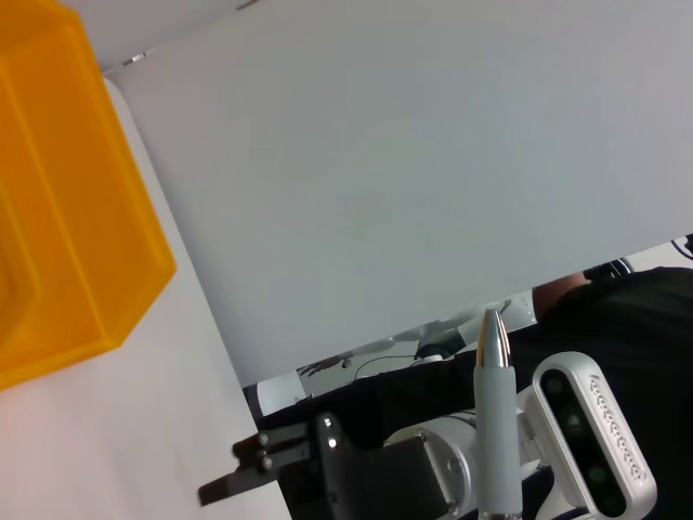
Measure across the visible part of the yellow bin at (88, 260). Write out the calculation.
True span: about 20.5 cm
Edges: (87, 42), (87, 358)
Span in the image = 358 - 42 = 316 px
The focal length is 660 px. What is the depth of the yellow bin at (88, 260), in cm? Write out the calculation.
Depth = focal length * true span / span in the image = 660 * 20.5 / 316 = 42.8 cm
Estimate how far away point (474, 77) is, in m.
0.695
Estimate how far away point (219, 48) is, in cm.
72.2
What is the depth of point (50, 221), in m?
0.438
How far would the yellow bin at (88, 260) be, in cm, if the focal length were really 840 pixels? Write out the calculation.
Depth = focal length * true span / span in the image = 840 * 20.5 / 316 = 54.5 cm
